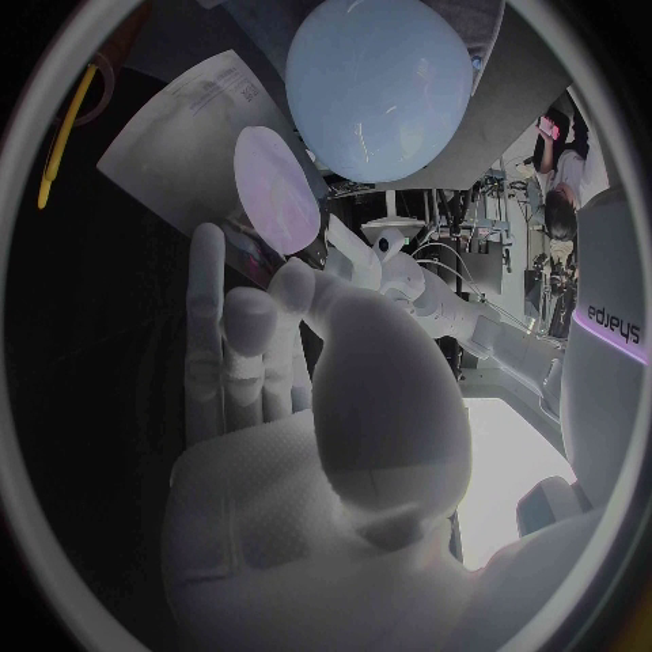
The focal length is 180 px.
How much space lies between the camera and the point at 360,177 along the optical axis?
0.16 metres

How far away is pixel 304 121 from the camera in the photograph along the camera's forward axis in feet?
0.40

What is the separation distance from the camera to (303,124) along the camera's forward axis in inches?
4.98
